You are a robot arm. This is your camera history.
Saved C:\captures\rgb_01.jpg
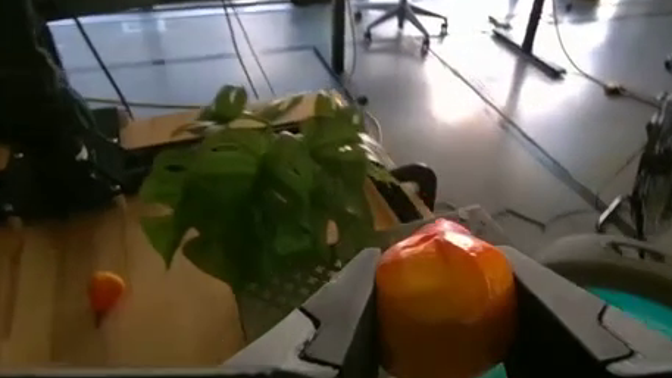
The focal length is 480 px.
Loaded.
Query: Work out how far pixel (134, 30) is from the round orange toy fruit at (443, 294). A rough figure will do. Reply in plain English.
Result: As the crow flies, pixel (134, 30) to the round orange toy fruit at (443, 294) is 3467 millimeters.
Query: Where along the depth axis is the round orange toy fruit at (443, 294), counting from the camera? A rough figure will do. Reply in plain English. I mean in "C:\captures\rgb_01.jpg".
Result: The range from the camera to the round orange toy fruit at (443, 294) is 81 millimeters.
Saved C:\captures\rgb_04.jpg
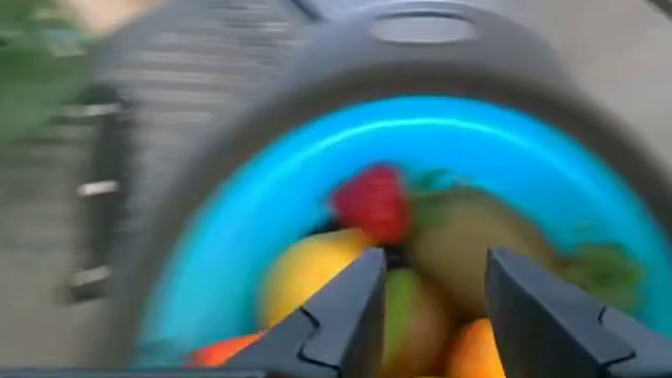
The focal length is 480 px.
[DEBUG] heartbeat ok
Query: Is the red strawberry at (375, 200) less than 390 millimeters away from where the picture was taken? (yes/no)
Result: Yes
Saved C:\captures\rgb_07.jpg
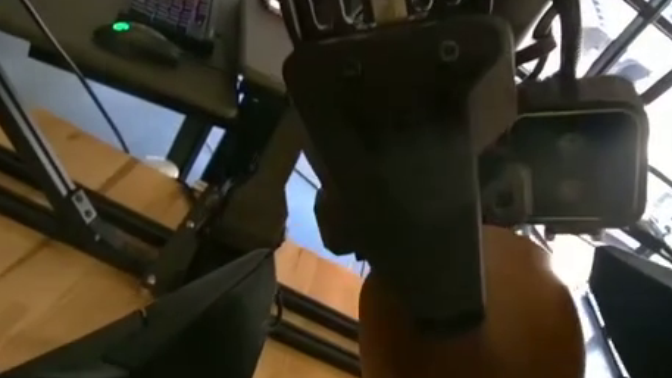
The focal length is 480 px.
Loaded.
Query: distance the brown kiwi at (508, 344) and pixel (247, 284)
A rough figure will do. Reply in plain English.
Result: The brown kiwi at (508, 344) and pixel (247, 284) sit about 49 millimeters from each other.
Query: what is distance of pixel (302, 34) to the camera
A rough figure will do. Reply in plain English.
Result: As far as I can tell, pixel (302, 34) is 115 millimeters from the camera.
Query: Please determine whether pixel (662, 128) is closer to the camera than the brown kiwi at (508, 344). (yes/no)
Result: No
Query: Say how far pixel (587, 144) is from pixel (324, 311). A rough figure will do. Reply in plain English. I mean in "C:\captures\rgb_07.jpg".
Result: The distance from pixel (587, 144) to pixel (324, 311) is 545 millimeters.
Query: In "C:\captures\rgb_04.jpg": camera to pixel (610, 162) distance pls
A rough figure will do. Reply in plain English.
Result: Measured from the camera, pixel (610, 162) is 156 millimeters away.
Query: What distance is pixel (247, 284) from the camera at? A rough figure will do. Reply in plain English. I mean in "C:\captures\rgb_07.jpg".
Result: From the lens, pixel (247, 284) is about 90 millimeters away.
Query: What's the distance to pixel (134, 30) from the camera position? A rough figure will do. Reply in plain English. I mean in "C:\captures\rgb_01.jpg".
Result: The camera depth at pixel (134, 30) is 3143 millimeters.
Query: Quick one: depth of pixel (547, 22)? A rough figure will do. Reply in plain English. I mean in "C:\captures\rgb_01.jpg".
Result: The distance from the camera to pixel (547, 22) is 3518 millimeters.
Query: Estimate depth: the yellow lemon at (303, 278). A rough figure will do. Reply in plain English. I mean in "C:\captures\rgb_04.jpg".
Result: The depth of the yellow lemon at (303, 278) is 178 millimeters.
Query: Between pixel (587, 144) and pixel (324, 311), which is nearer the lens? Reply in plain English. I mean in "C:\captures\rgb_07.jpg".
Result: Looking at pixel (324, 311) and pixel (587, 144), the camera sits closer to pixel (587, 144).
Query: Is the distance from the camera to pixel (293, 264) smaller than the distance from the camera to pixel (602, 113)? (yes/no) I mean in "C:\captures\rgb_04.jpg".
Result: No
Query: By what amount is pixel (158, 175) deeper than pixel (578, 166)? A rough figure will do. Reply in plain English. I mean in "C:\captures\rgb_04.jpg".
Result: With pixel (578, 166) set to zero depth, pixel (158, 175) sits at 67 millimeters.
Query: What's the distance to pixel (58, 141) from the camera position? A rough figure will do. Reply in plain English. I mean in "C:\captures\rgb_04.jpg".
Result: Seen from the camera, pixel (58, 141) lies at a depth of 242 millimeters.
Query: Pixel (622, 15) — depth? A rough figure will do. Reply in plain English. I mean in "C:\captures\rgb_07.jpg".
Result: The estimated depth of pixel (622, 15) from the camera is 3016 millimeters.
